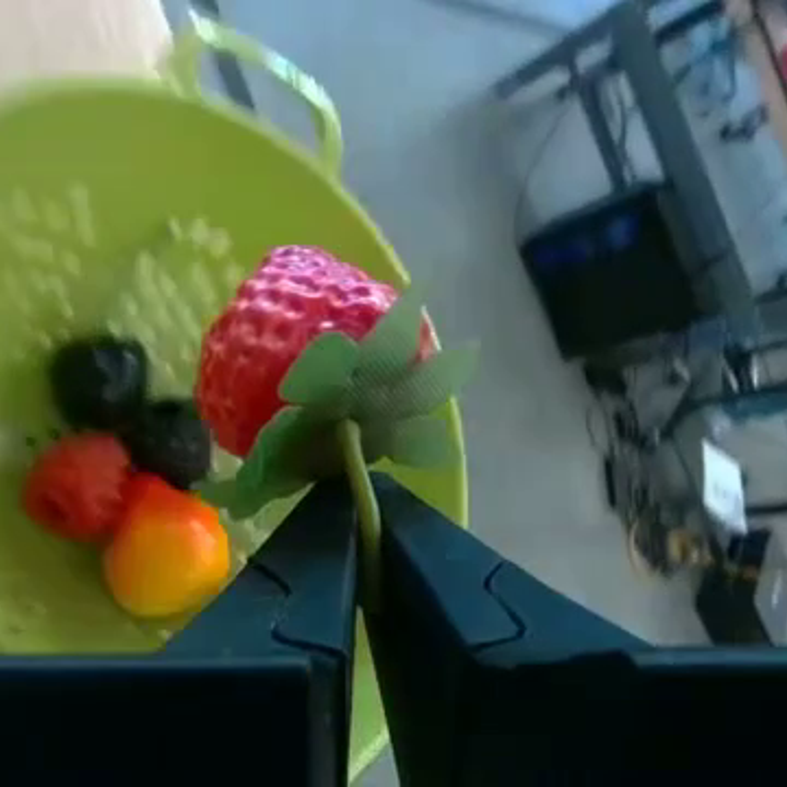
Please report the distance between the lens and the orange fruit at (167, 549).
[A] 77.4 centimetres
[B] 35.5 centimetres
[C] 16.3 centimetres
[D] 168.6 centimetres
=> C
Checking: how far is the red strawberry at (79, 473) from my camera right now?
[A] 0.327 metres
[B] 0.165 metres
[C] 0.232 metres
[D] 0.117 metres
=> B
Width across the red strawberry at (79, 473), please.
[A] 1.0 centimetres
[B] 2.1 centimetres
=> B
